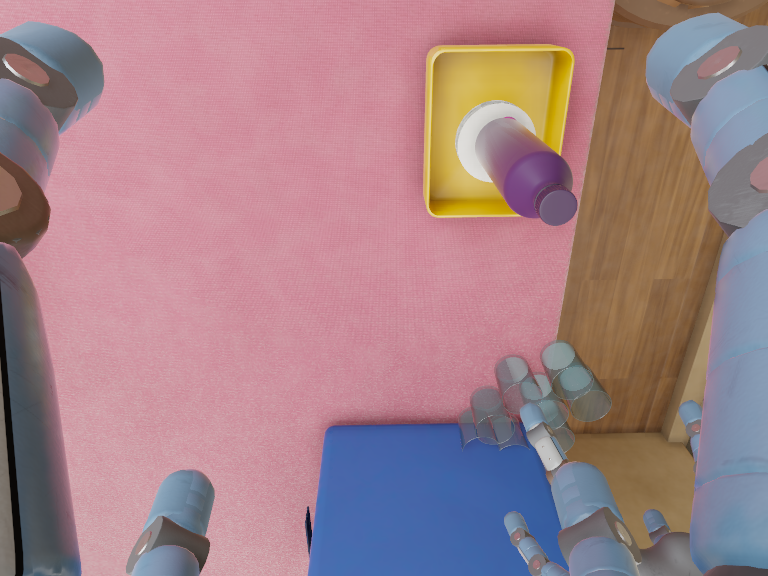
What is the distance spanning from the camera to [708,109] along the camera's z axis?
0.10 meters

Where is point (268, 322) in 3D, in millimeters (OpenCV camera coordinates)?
(-200, 60, 910)

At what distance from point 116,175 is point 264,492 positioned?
27.51 inches

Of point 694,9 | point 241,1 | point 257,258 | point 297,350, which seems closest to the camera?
point 241,1

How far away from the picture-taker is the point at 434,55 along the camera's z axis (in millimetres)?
648

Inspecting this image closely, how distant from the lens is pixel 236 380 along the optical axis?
96.9 centimetres

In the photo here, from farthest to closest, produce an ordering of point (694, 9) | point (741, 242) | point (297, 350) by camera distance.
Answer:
point (694, 9), point (297, 350), point (741, 242)

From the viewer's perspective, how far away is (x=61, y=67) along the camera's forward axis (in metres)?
0.11

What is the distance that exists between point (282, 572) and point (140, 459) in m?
0.45

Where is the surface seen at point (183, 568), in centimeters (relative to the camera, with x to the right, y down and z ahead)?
(-6.4, 8.9, 16.7)

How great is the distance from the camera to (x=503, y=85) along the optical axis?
2.387ft

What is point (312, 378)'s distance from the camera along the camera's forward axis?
3.179 ft

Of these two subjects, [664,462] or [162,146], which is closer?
[162,146]

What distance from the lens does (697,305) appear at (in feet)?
5.81

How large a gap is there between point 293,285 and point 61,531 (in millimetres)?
830

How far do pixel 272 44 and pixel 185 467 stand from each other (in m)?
0.83

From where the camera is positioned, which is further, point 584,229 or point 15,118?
point 584,229

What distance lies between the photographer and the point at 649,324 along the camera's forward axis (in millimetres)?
1804

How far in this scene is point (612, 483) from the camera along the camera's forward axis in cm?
181.9

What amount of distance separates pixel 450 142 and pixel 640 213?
109.3 cm

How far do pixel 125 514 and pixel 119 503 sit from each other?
3.5 cm

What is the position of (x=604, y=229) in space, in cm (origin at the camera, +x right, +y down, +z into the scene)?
(68.7, -18.2, 163.5)

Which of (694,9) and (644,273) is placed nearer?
(694,9)
